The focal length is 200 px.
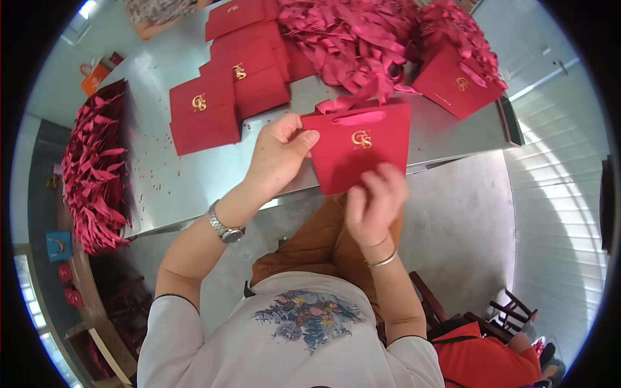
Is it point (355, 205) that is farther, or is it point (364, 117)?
point (355, 205)

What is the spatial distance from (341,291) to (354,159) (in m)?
0.25

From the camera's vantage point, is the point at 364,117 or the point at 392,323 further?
the point at 392,323

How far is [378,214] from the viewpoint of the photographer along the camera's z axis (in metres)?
0.25

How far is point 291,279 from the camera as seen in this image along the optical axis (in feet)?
1.22

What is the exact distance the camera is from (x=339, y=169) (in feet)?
0.94

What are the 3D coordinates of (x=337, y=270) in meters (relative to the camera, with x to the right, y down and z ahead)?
(0.054, 0.149, 0.429)

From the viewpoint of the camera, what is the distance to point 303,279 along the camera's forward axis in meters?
0.37

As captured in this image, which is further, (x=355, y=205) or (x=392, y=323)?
(x=392, y=323)

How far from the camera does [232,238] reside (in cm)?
24.0

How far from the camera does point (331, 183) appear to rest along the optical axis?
0.30 metres

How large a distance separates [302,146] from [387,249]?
0.21 m

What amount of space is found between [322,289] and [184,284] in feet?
0.79

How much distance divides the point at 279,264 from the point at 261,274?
58 mm

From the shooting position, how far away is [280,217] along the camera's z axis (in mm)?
1071

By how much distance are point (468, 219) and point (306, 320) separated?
147.6 centimetres

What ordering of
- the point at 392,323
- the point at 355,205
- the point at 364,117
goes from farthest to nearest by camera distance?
the point at 392,323 → the point at 355,205 → the point at 364,117

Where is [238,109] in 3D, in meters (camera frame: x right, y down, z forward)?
(-0.125, -0.159, 0.288)

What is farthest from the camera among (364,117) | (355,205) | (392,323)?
(392,323)

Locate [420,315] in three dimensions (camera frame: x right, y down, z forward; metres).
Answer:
(0.196, 0.204, 0.282)

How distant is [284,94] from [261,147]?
14.4cm

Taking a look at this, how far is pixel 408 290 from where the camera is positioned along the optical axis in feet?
0.96

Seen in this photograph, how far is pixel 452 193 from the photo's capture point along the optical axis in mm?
1096
